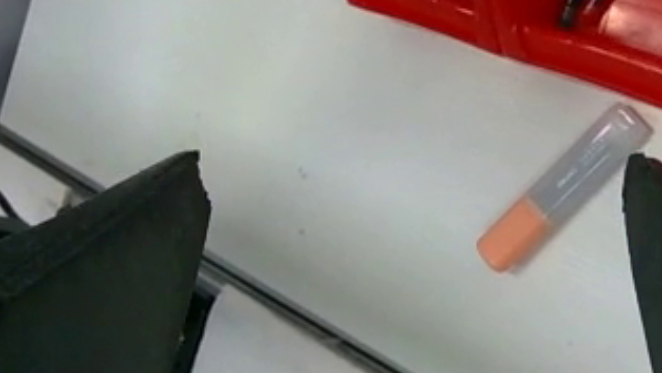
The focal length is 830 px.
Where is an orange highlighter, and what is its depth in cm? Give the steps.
Location: (620, 135)
Edges: (488, 264), (637, 115)
Size in the image = √((637 − 488)² + (264 − 115)²) = 211 px
Real size ≈ 11.7 cm
Depth = focal length × real size / size in the image = 830 × 11.7 / 211 = 46.0 cm
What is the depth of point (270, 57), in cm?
60.0
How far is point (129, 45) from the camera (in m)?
0.691
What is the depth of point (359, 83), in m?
0.552
